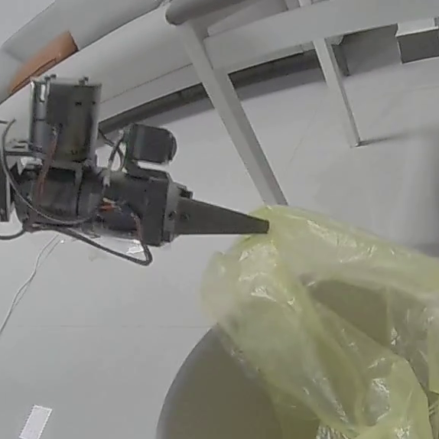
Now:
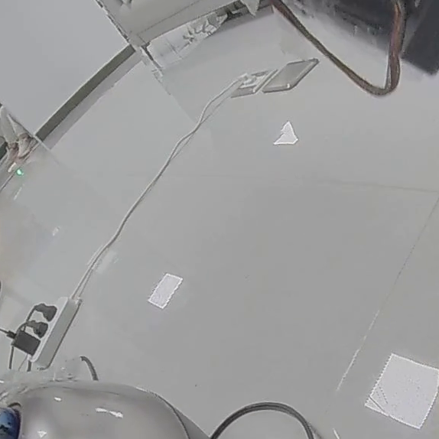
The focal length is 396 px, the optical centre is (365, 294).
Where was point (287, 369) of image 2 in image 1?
out of view
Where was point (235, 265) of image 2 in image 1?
[70, 407]
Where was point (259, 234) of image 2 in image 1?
[86, 378]
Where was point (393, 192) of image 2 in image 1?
[180, 331]
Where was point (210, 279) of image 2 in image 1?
[52, 422]
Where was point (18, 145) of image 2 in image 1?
out of view
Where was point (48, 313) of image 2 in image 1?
out of view
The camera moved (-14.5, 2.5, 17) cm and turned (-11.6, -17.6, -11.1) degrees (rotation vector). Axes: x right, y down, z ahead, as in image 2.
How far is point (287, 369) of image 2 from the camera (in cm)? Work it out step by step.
Same point in image 1: out of view, so can't triangulate
Depth ≈ 45.6 cm
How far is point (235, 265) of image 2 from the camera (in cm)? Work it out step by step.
Same point in image 1: (70, 407)
Lens distortion: too large to triangulate
Depth ≈ 60.0 cm
